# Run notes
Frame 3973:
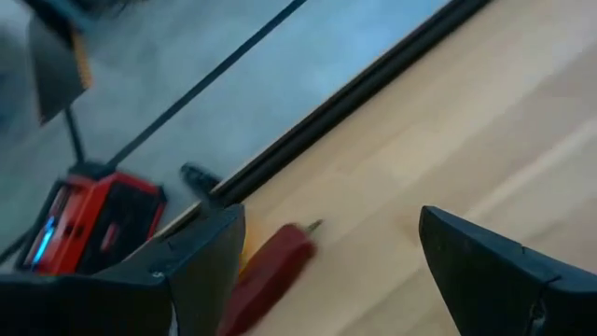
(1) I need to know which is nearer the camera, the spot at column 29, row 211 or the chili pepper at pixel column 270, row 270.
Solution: The chili pepper at pixel column 270, row 270.
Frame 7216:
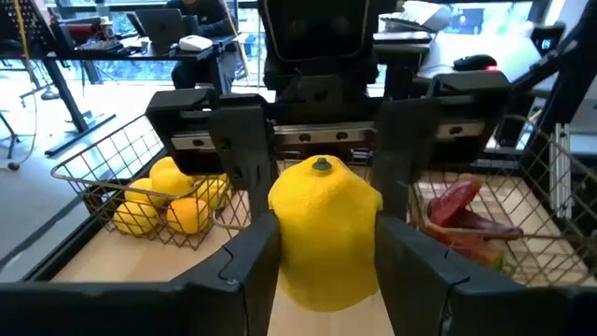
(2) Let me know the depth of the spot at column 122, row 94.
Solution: 348.7 centimeters.
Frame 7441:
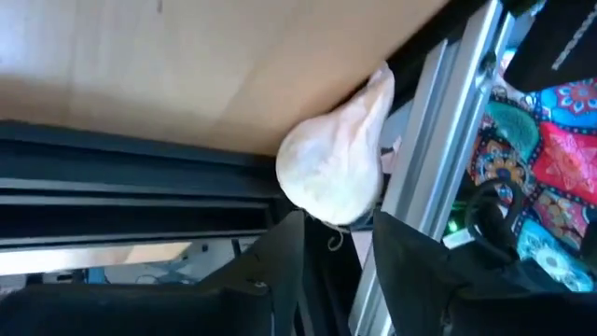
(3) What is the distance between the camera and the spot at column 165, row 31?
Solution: 8.2 centimeters.
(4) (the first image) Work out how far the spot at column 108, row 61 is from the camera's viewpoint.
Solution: 212.9 centimeters.
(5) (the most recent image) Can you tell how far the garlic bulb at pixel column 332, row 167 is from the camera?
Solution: 13.0 centimeters.
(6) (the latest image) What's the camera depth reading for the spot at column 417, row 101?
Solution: 12.0 centimeters.
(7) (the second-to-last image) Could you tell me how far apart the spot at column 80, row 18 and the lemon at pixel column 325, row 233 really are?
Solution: 267.4 centimeters.
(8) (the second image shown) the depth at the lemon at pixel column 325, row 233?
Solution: 9.4 centimeters.
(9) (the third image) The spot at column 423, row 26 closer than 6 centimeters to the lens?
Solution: Nope.
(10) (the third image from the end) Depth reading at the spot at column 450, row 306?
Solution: 9.0 centimeters.
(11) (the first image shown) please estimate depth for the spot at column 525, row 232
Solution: 22.8 centimeters.
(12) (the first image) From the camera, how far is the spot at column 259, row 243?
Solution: 30.0 centimeters.
